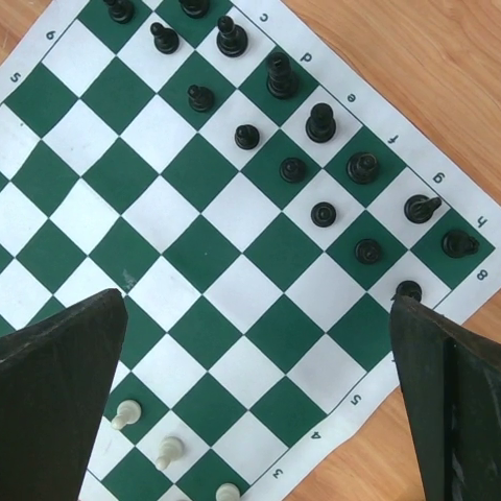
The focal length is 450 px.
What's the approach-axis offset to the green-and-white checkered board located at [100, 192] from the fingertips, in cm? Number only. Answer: 13.5
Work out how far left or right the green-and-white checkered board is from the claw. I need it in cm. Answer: left: 10.8
